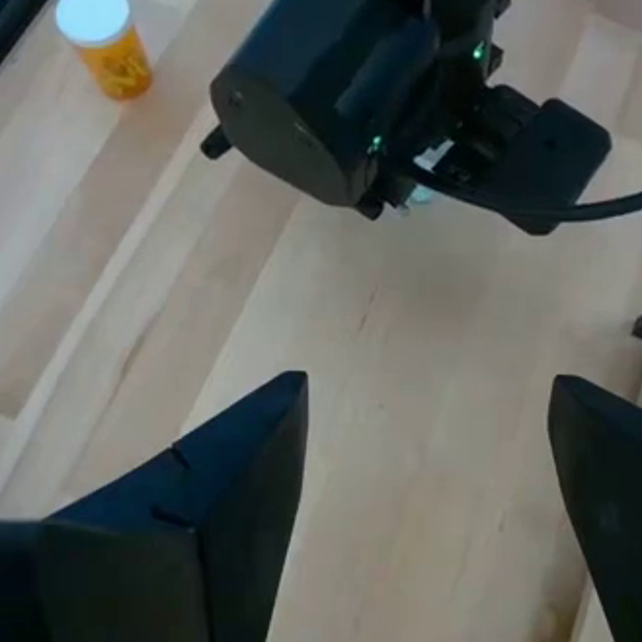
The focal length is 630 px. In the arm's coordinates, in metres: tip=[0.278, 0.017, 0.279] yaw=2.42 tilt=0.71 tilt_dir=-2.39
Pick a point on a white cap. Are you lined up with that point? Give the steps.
White cap: pixel (104, 36)
Going straight down, the gripper lands at: (352, 498)
Offset right in the picture ≈ -0.162 m
Offset up in the picture ≈ 0.270 m
Picture right, in the arm's axes = (cos(yaw), sin(yaw)) = (cos(2.42), sin(2.42)) = (-0.751, 0.661)
Picture up, in the arm's axes = (-sin(yaw), cos(yaw)) = (-0.661, -0.751)
Move = offset right * picture right + offset up * picture up = -0.162 * (-0.751, 0.661) + 0.270 * (-0.661, -0.751) = (-0.057, -0.310) m
Target = tip + move = (0.278, 0.017) + (-0.057, -0.310) = (0.221, -0.293) m
Distance to move = sqrt((-0.057)^2 + (-0.310)^2) = 0.315 m
Lined up (within 0.02 m)? 0.315 >= 0.02, so no
